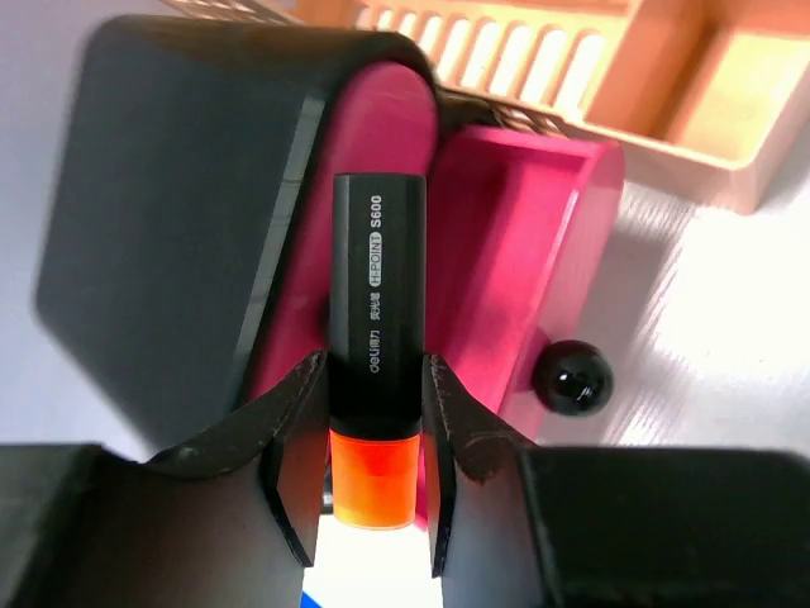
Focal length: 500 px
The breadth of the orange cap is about 2.4 cm.
